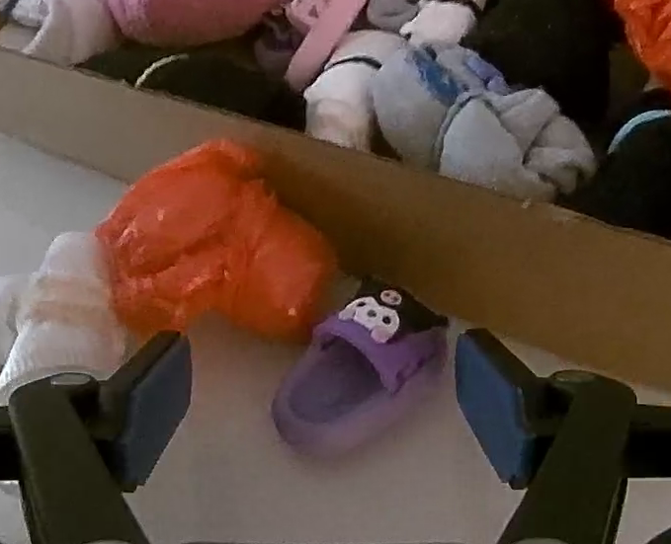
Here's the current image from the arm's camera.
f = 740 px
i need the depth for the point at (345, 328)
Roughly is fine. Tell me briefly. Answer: About 16 centimeters from the camera.
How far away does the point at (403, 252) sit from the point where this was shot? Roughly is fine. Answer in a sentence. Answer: It's about 18 centimeters away.
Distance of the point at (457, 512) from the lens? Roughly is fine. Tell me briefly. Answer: Approximately 15 centimeters.
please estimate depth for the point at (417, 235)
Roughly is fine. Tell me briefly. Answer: Maybe 18 centimeters.
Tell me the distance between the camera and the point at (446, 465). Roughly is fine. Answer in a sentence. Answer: The depth is 16 centimeters.
